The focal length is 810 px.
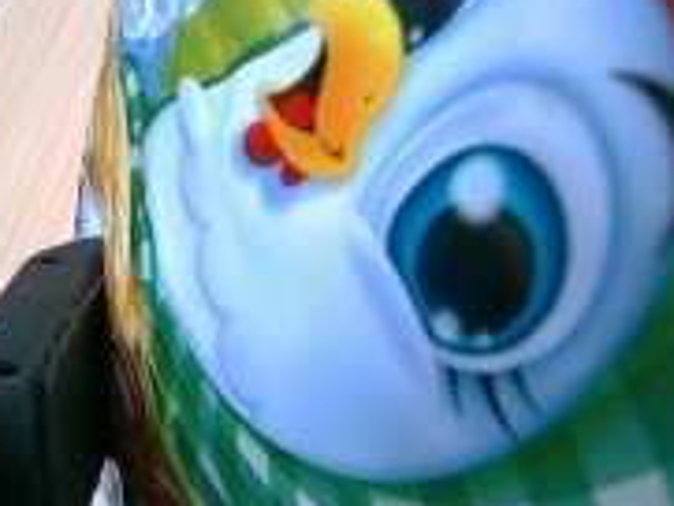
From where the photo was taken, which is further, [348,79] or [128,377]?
[128,377]

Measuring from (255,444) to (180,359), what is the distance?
12 mm

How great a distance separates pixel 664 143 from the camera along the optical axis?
0.160 feet

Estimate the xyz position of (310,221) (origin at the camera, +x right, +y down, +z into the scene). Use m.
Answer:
(-0.002, -0.002, 0.063)

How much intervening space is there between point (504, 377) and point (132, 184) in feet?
0.147

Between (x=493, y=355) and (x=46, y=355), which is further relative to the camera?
(x=46, y=355)

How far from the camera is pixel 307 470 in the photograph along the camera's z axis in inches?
2.64

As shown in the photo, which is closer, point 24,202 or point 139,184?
point 139,184

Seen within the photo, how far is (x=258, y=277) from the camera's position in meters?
0.067

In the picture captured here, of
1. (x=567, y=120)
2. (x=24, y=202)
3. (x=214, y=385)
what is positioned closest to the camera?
(x=567, y=120)

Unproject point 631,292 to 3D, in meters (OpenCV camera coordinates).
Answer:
(0.018, 0.002, 0.050)

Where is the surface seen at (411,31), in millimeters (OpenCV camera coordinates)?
(5, -15, 57)

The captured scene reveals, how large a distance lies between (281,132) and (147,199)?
0.068 feet

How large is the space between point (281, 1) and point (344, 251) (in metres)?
0.020

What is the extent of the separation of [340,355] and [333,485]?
1.2 centimetres

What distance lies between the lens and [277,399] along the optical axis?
0.067m

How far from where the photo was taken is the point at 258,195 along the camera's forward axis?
0.219 ft

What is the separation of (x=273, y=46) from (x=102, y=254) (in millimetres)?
42

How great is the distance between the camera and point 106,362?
9.6 centimetres

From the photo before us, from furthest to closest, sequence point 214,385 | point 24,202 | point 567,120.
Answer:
point 24,202 → point 214,385 → point 567,120

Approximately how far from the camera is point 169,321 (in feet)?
0.253

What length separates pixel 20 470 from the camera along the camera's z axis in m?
0.076

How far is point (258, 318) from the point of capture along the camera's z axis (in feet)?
0.221
